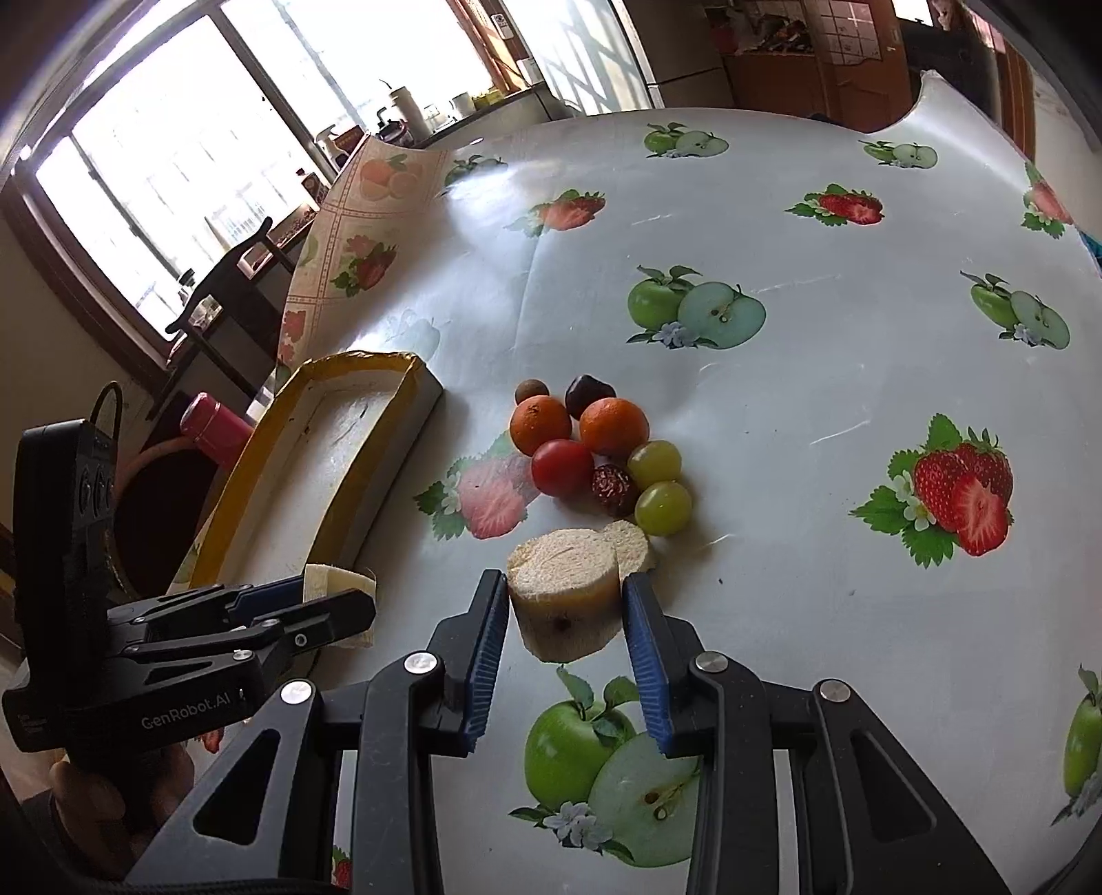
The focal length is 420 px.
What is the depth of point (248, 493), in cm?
33.4
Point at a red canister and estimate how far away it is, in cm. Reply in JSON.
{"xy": [220, 433], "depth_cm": 41.5}
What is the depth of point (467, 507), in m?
0.253
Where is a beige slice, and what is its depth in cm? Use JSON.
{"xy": [564, 576], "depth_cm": 11.6}
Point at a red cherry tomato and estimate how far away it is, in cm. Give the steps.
Position in the image: (560, 461)
Opposite edges: (531, 467), (593, 467)
Size in the image = 593 - 531 = 62 px
Physical size ~ 3.2 cm
Distance from the camera = focal length * physical size / size in the image = 420 * 3.2 / 62 = 21.7 cm
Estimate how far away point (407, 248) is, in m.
0.422
